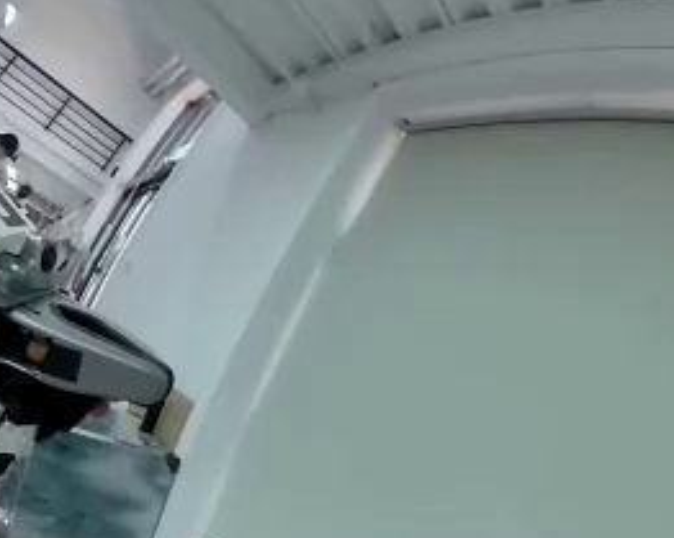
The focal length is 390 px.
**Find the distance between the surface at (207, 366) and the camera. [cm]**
about 152.3 cm

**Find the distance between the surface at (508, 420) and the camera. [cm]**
about 89.5 cm

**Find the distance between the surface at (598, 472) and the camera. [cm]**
about 68.3 cm

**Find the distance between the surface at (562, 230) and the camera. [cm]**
about 111.3 cm

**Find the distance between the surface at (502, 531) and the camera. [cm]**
about 74.2 cm

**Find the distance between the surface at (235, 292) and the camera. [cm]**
about 167.9 cm

